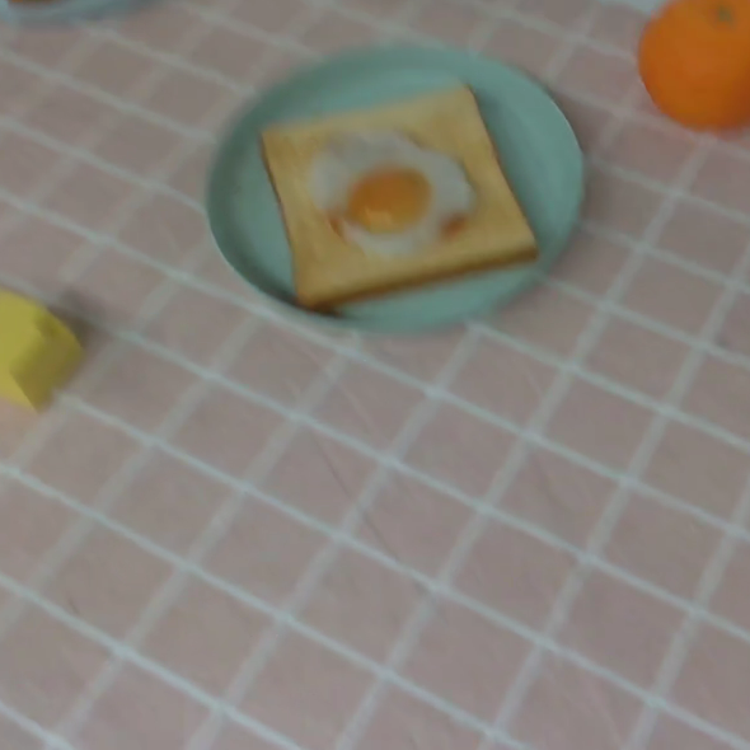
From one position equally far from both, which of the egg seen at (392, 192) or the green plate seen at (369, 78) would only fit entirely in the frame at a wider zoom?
The green plate
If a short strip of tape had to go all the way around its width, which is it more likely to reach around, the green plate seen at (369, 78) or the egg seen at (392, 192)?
The egg
